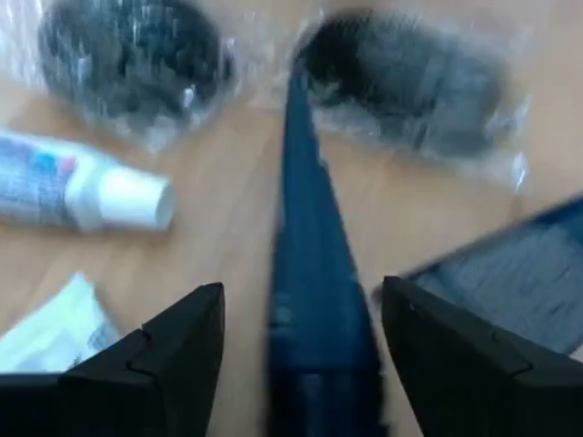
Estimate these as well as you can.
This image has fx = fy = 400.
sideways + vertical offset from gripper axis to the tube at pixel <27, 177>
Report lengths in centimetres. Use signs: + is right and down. -7.8, -2.9
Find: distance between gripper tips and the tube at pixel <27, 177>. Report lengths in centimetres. 8.4
